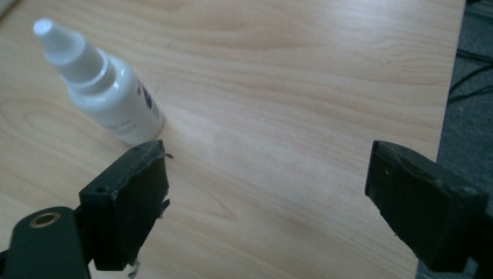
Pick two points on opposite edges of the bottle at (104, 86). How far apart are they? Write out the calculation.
Actual span ≈ 7.6 cm
Edge pixels: (36, 36), (161, 128)
Span in pixels = √((161 − 36)² + (128 − 36)²) = 155 px
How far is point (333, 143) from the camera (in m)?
0.15
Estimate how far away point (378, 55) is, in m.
0.18
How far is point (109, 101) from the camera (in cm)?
11.2
